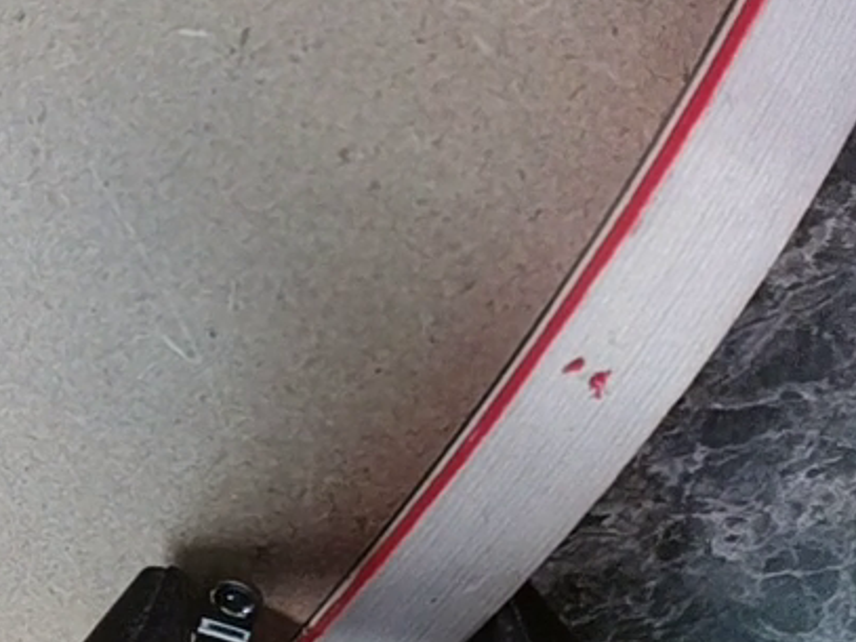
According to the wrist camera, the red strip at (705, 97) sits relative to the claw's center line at 0.070 metres up.
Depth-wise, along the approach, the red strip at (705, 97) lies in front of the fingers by 0.011 metres.
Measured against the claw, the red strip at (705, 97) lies right.
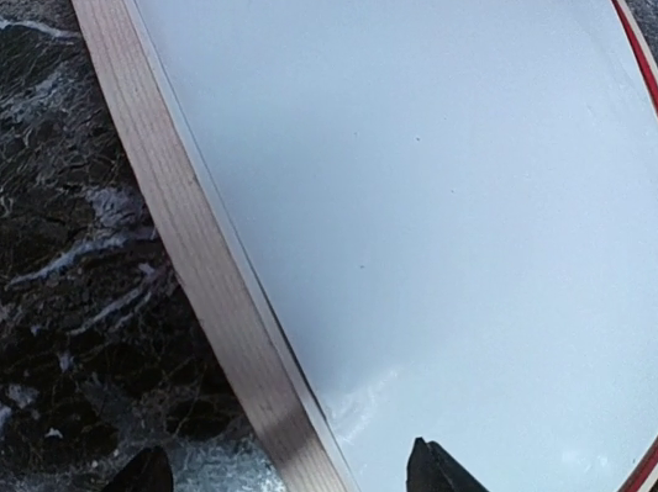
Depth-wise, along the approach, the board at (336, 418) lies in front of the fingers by 0.038 metres.
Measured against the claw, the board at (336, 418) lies right.
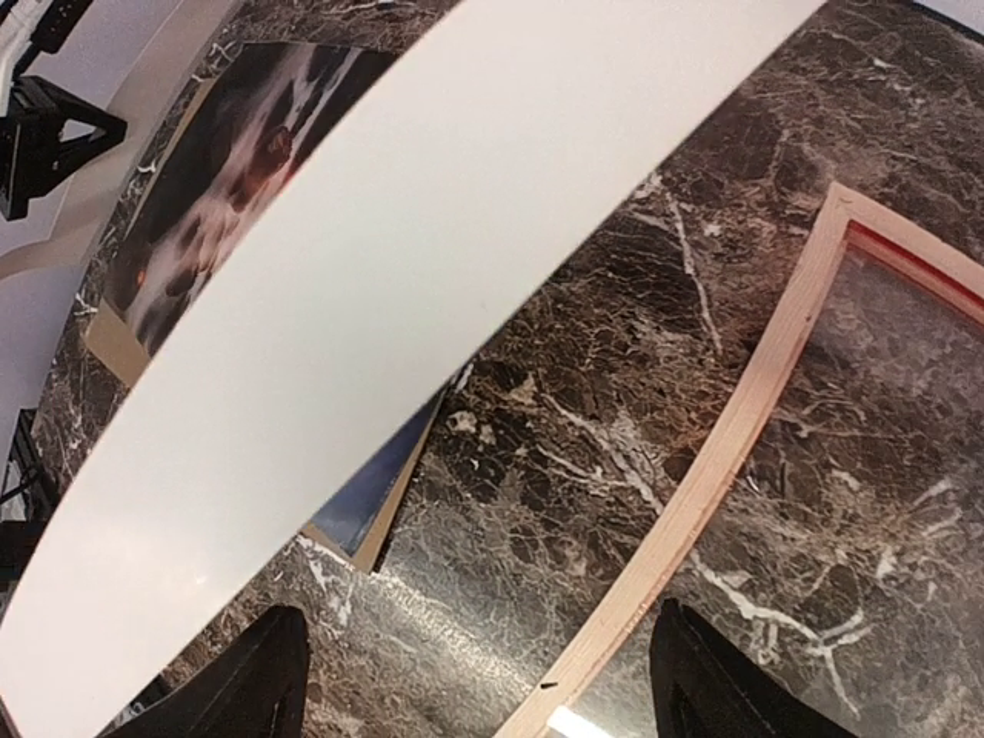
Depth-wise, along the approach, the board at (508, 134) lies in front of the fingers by 0.017 metres.
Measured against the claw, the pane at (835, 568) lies right.
